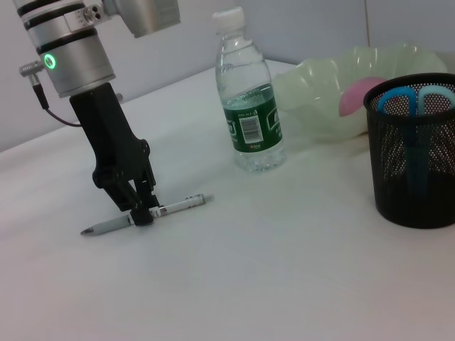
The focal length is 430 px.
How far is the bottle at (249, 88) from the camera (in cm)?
46.2
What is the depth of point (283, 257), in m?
0.368
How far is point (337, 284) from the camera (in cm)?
32.8
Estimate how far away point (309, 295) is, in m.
0.324
